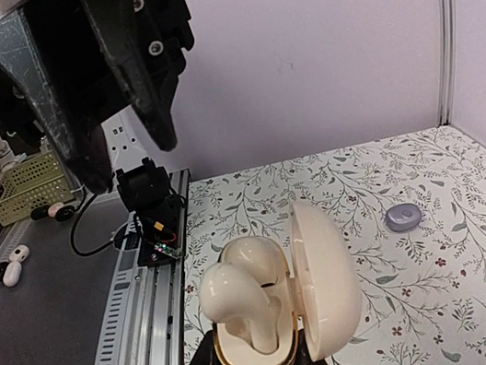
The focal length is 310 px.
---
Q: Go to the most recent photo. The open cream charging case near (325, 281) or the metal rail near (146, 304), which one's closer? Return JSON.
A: {"value": "open cream charging case"}
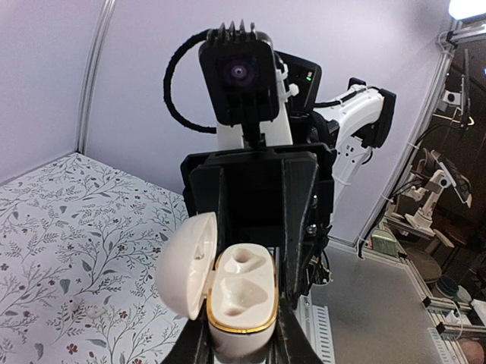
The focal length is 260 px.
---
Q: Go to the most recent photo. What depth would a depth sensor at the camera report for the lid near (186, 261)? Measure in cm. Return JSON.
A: {"value_cm": 7.4}
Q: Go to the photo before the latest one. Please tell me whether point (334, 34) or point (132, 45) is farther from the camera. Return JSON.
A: {"value": "point (334, 34)"}
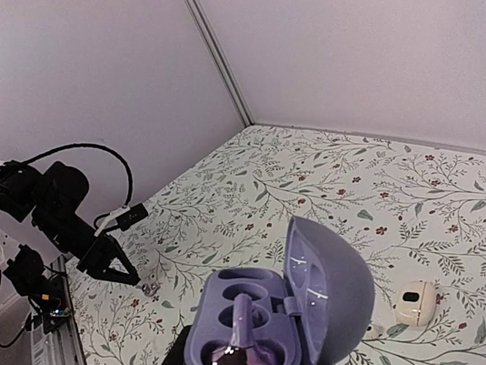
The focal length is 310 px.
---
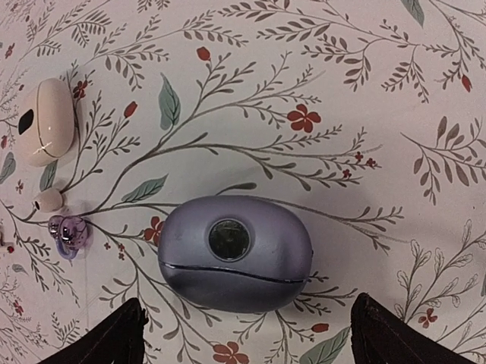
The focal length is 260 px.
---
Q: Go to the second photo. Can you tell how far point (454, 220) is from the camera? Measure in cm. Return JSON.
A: {"value_cm": 313.8}
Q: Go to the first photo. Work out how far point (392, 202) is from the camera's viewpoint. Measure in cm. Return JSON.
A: {"value_cm": 52.2}
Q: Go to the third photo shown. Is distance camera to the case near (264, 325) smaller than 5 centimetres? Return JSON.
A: {"value": false}
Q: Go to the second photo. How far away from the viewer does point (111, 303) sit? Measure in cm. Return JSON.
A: {"value_cm": 35.5}
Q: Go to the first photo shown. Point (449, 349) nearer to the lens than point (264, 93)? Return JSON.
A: {"value": true}
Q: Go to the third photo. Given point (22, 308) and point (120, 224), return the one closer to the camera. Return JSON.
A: {"value": "point (120, 224)"}
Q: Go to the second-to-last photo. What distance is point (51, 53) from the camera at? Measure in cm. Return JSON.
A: {"value_cm": 66.3}
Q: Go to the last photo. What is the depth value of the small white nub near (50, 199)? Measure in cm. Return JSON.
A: {"value_cm": 12.4}
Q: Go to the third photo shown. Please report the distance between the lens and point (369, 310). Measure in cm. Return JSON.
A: {"value_cm": 6.4}
